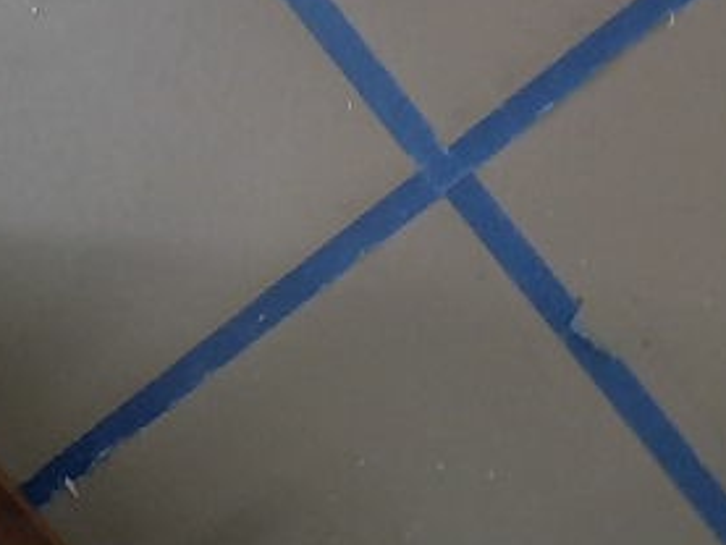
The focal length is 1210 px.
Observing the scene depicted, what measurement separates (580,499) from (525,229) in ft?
0.262

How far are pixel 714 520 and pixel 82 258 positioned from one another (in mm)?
196

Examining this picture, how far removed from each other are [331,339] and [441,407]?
3.7 cm

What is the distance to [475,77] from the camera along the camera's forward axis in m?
0.342

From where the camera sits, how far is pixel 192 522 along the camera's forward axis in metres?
0.362

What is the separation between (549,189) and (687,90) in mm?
44

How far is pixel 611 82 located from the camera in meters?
0.342

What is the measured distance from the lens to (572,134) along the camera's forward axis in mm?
344

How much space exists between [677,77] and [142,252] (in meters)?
0.155

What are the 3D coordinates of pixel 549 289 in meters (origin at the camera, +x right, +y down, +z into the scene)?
(0.051, 0.005, 0.350)

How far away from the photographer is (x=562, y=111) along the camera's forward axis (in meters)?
0.343

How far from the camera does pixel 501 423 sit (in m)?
0.356

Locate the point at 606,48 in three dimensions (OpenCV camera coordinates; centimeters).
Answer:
(6.5, -6.0, 34.1)

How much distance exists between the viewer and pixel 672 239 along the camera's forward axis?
0.348 m

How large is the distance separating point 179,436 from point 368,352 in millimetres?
62

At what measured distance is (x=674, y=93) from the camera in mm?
342

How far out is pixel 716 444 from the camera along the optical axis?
1.166 ft

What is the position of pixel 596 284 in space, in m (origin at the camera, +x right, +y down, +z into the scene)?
(0.064, 0.003, 0.350)
